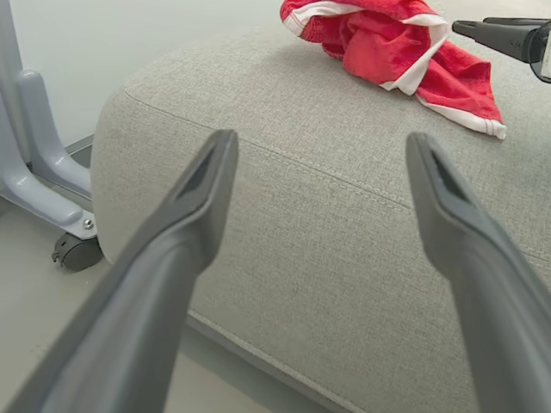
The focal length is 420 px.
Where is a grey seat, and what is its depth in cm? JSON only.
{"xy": [321, 298], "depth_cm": 35.3}
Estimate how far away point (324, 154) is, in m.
0.353
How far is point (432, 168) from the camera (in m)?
0.099
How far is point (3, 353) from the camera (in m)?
0.518
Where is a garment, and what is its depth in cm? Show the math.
Location: (360, 14)
Opposite edges: (381, 86), (434, 13)
Span in the image = √((434 − 381)² + (86 − 13)²) = 90 px
Actual span ≈ 7.9 cm
Depth = focal length × actual span / span in the image = 420 × 7.9 / 90 = 36.9 cm
